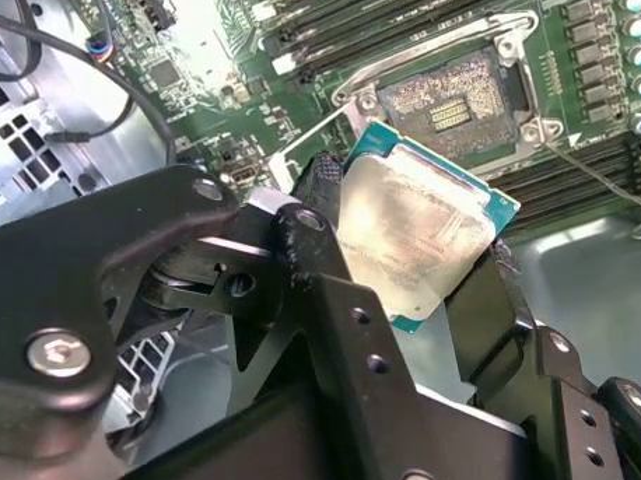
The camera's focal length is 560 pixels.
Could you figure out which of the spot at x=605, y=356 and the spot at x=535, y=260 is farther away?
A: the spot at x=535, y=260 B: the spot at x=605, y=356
A
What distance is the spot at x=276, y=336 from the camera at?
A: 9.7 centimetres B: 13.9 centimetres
A
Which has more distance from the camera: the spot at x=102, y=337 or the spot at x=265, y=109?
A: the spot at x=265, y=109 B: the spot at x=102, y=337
A
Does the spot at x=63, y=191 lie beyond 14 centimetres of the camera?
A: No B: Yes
B
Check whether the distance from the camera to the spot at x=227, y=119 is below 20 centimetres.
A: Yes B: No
B
